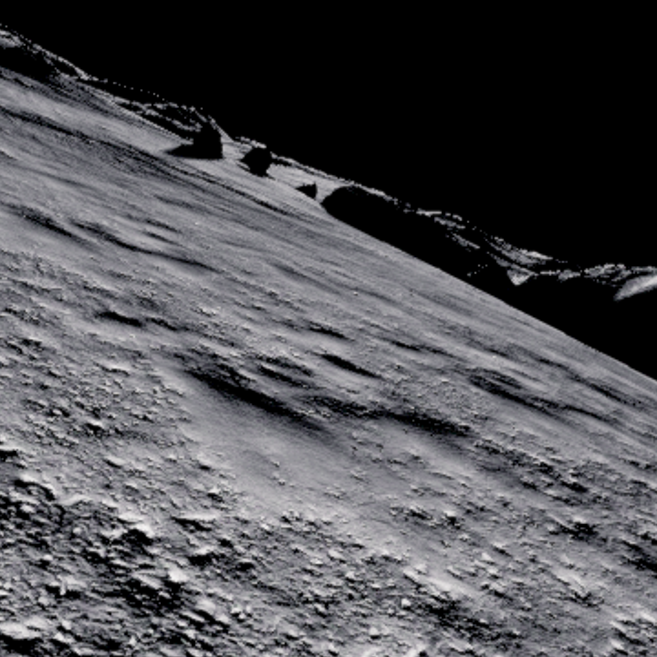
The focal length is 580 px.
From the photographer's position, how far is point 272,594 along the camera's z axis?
7.46 feet

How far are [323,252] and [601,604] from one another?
434 inches

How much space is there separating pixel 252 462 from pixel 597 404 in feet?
24.0

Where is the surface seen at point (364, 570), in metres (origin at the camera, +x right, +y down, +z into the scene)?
(0.17, 1.17, 2.70)

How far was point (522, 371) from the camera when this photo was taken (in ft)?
30.6

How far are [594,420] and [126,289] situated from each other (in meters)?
6.03

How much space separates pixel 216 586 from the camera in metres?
2.18

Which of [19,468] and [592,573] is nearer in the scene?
[19,468]

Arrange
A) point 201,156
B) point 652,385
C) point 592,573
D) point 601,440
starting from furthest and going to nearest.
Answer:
point 201,156, point 652,385, point 601,440, point 592,573

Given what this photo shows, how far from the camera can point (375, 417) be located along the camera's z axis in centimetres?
486

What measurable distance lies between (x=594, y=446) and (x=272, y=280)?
4743 mm

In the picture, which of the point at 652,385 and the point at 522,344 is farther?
the point at 652,385

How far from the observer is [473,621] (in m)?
2.65

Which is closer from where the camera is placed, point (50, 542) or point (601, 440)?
point (50, 542)

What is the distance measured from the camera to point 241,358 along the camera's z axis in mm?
5006

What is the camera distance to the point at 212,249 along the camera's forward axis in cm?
931

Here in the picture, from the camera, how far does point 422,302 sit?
39.8 feet

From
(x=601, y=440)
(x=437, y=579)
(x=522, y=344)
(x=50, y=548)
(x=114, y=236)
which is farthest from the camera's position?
(x=522, y=344)

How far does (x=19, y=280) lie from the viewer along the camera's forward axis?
4729 mm

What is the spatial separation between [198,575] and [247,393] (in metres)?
2.16

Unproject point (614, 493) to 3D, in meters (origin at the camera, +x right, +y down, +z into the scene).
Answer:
(2.51, 1.50, 5.28)

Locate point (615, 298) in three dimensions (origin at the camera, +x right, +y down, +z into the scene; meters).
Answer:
(12.09, -1.02, 26.72)

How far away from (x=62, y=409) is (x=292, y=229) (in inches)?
510
